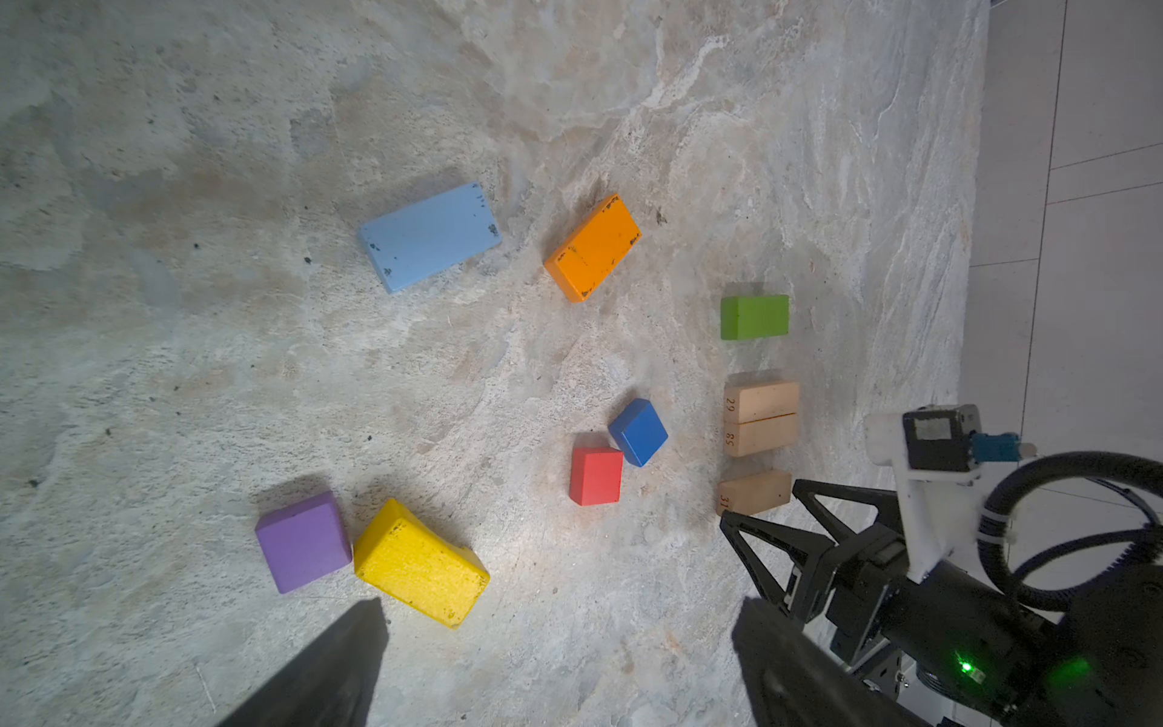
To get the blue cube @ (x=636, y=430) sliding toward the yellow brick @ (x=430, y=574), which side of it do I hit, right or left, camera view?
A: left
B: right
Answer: B
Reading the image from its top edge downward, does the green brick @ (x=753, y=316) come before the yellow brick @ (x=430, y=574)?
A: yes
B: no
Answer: A
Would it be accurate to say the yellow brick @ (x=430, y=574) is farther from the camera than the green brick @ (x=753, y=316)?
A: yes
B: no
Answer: B
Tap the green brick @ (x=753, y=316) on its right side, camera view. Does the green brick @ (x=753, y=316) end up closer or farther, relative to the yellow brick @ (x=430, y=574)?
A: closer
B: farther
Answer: A
